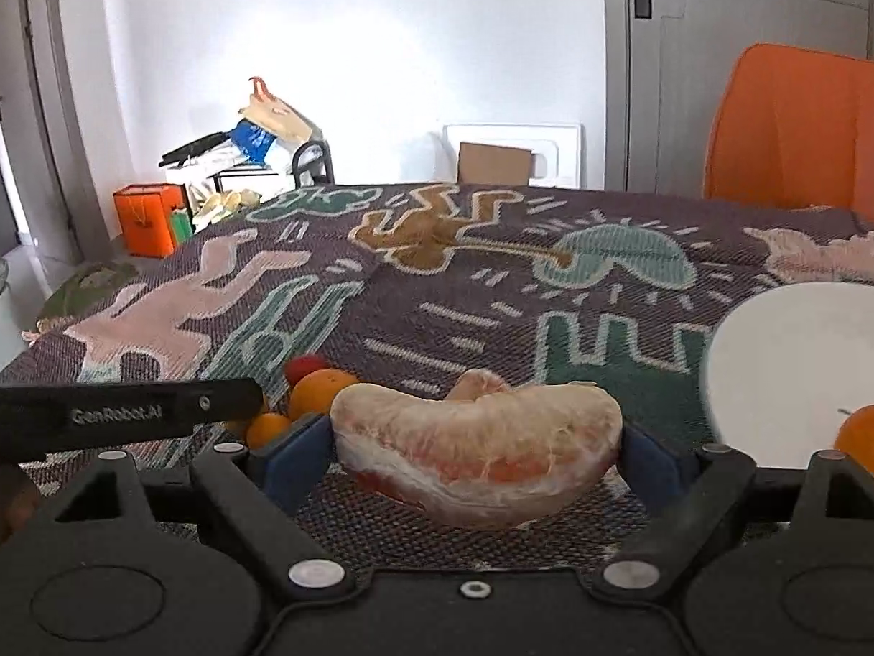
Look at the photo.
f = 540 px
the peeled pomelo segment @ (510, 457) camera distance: 11.6cm
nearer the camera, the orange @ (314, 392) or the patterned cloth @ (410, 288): the orange
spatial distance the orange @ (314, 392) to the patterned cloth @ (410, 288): 13.7cm
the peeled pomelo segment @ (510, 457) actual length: 6.7cm
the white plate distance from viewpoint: 23.8cm
